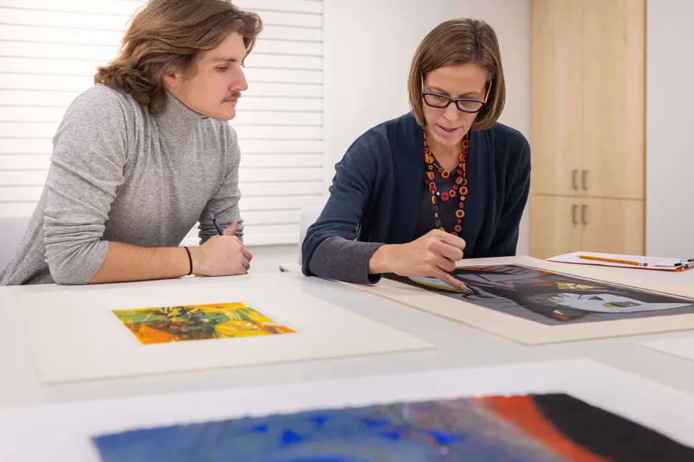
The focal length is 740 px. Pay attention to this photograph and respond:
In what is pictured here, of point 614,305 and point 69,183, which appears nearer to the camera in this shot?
point 614,305

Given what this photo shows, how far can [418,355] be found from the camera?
790 millimetres

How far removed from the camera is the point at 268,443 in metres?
0.53

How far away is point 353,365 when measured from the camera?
2.46ft

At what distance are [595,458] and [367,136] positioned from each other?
1.31 m

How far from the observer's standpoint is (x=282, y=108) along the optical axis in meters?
3.65

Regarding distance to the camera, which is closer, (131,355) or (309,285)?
(131,355)

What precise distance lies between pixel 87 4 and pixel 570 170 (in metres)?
2.46

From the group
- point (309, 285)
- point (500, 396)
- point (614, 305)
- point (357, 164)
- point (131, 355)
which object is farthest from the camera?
point (357, 164)

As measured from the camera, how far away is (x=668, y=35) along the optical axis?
3202 millimetres

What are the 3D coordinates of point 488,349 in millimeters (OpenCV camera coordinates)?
(157, 131, 817)

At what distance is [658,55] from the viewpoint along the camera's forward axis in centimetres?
326

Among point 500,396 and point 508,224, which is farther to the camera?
point 508,224

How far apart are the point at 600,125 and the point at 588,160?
0.18 metres

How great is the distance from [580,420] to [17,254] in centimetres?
142

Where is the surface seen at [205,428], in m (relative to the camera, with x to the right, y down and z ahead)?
(-0.11, 0.15, 0.56)

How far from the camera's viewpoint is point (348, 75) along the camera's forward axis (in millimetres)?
3791

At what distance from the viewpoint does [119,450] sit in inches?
20.3

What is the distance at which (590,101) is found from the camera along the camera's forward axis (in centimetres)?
365

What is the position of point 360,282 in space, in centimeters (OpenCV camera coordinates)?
(2, 9, 130)

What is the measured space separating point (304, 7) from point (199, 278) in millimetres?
2543

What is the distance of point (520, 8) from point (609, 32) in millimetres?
716

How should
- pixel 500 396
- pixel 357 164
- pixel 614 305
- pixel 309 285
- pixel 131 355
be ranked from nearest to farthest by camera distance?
pixel 500 396, pixel 131 355, pixel 614 305, pixel 309 285, pixel 357 164
